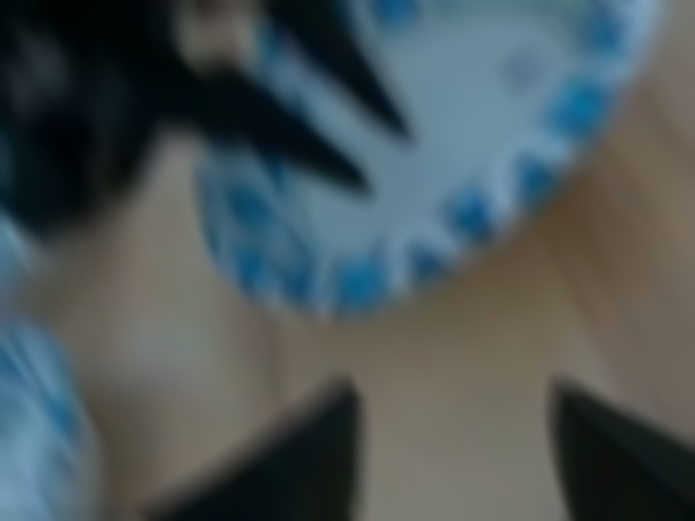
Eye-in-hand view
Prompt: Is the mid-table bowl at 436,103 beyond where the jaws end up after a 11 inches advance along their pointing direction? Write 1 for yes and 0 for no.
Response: 0

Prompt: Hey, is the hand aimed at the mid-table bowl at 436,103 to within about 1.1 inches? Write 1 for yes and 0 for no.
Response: 0

